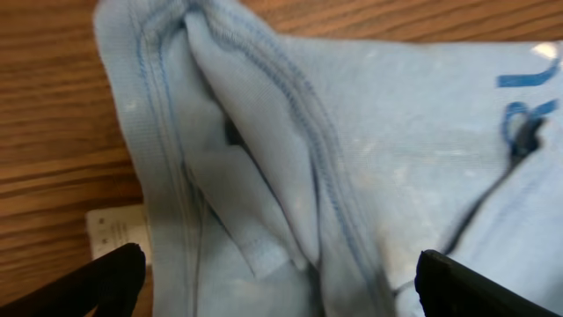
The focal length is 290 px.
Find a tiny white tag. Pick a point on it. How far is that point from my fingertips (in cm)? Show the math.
Where the fingertips would meet: at (279, 260), depth ≈ 9.5 cm
Tiny white tag: at (116, 224), depth ≈ 11.9 cm
Forward = object depth − fingertip depth = 11.9 − 9.5 = 2.4 cm
Right of the fingertips ≈ -6.9 cm
Down from the fingertips ≈ -0.6 cm
Straight-line distance = √(forward² + right² + down²) = √(2.4² + (-6.9)² + (-0.6)²) = 7.3 cm
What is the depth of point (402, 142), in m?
0.127
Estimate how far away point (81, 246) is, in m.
0.118
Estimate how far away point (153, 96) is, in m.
0.118
